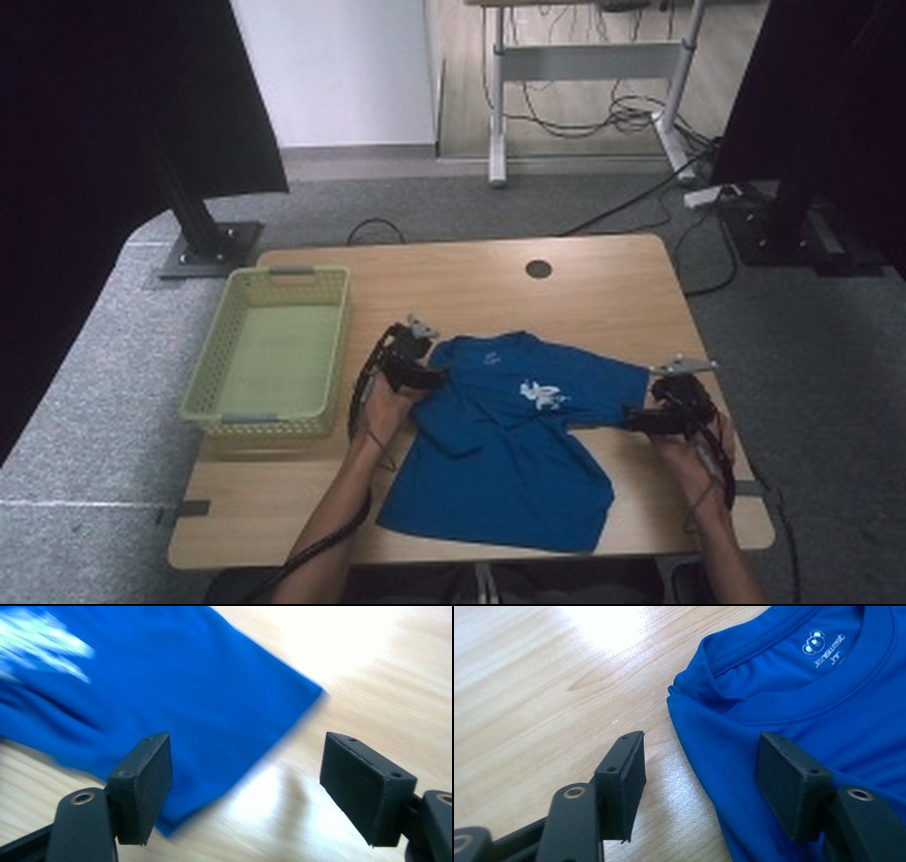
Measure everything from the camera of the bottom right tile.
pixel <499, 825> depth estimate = 0.112 meters
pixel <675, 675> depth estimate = 0.139 meters
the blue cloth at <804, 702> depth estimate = 0.105 meters
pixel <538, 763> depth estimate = 0.124 meters
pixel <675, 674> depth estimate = 0.140 meters
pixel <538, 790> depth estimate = 0.118 meters
